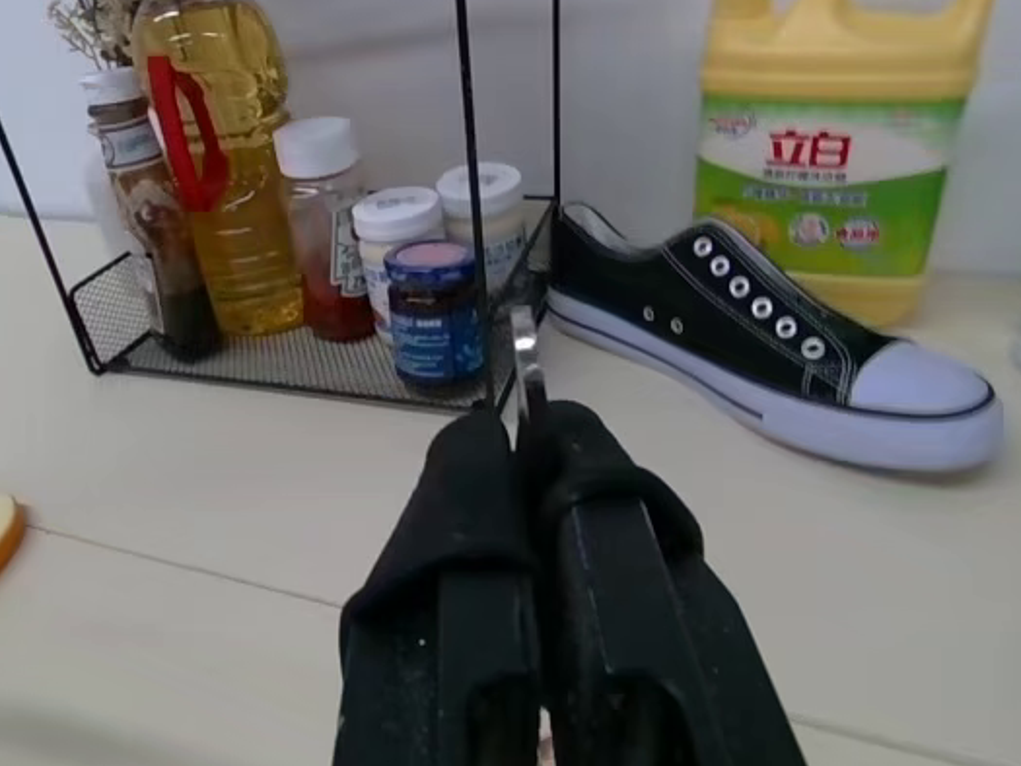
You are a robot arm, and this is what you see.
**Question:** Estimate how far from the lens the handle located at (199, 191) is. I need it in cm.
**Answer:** 48.8 cm

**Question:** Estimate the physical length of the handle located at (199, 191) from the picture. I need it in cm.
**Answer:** 9.3 cm

